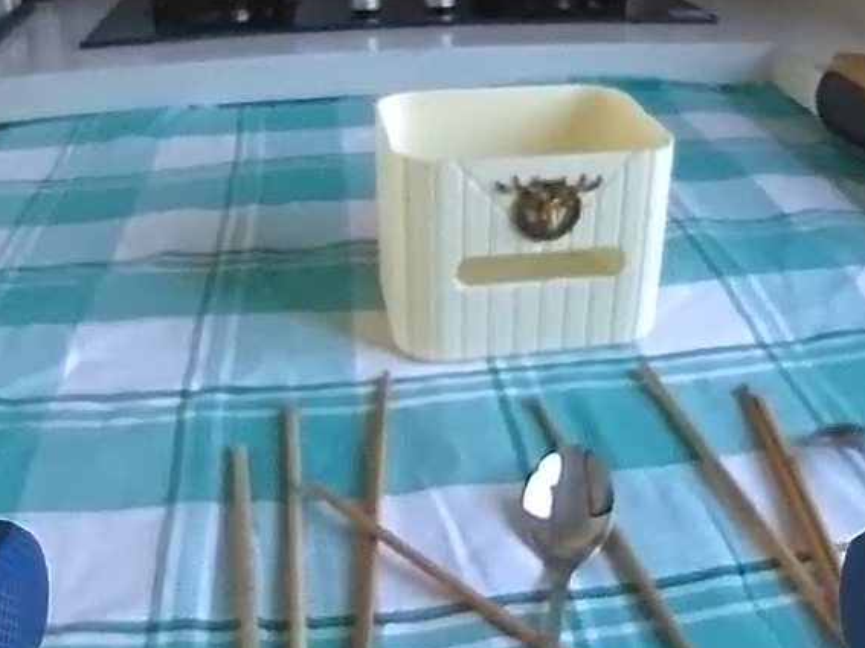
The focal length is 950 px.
(1) Is the steel spoon at column 563, row 514 farther from the camera than the cream utensil box at column 520, row 197, or is it the other way around?
Solution: The cream utensil box.
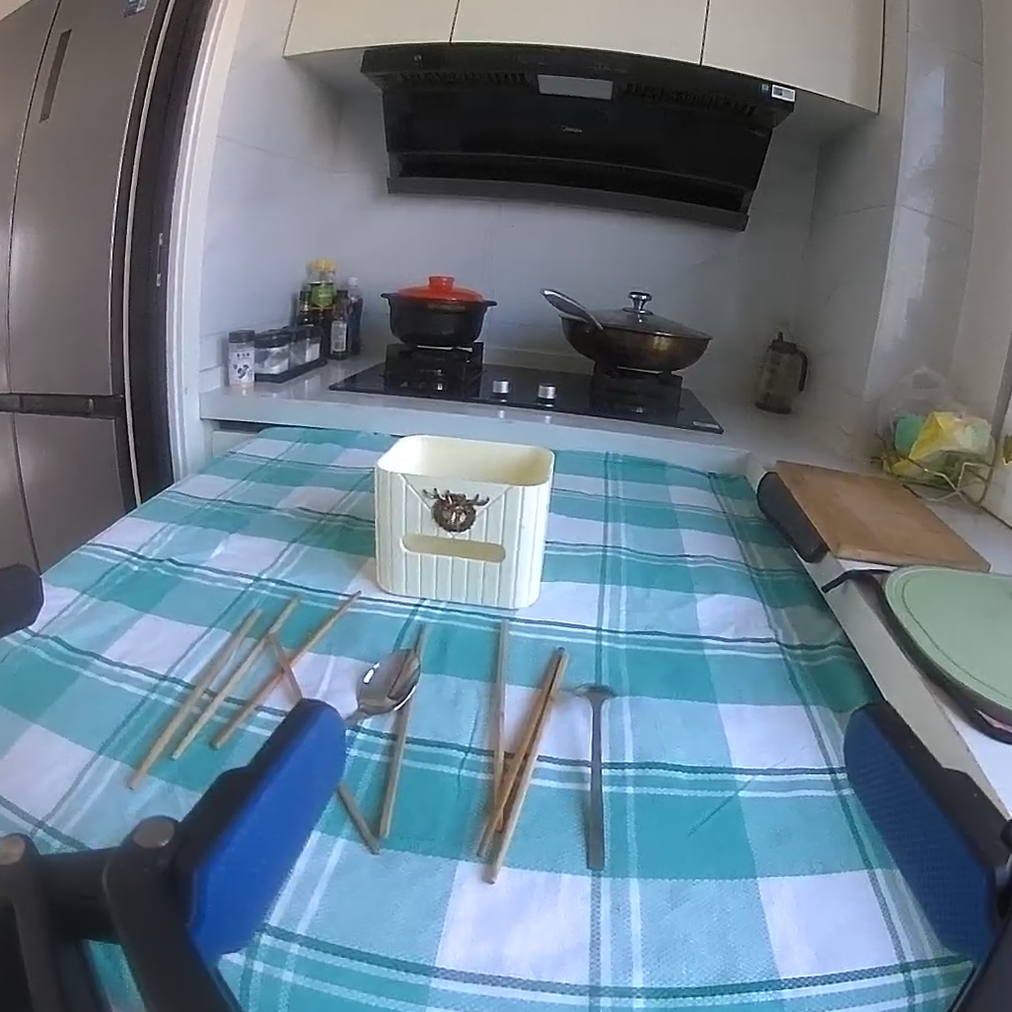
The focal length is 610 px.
(2) Is the large spoon at column 593, row 692 farther from the camera than the wooden cutting board at column 867, row 519, or is it the other way around?
Solution: The wooden cutting board.
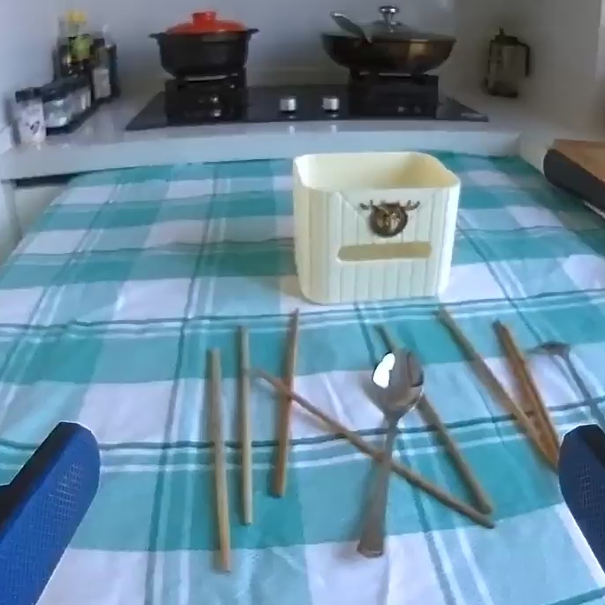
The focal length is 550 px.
(3) Is the steel spoon at column 398, row 379 farther from the camera than the cream utensil box at column 373, row 219, or is it the other way around?
Solution: The cream utensil box.
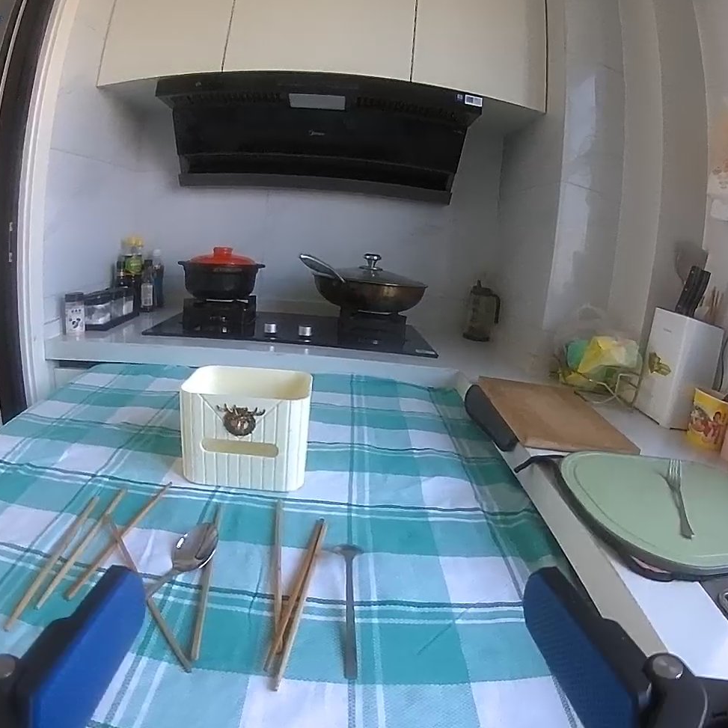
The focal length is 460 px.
(4) Is the box at column 246, row 418 farther from the camera than the wok at column 370, row 290, or is it the other way around?
Solution: The wok.
